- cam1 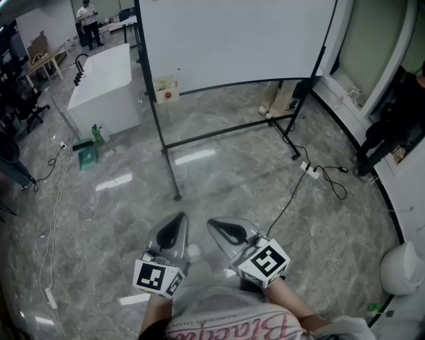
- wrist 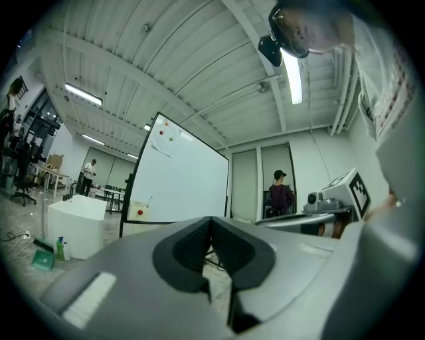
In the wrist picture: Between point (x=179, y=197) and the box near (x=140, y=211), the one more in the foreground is the box near (x=140, y=211).
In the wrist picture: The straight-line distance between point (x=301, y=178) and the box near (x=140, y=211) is 261 cm.
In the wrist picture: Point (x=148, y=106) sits 188 cm from the camera.
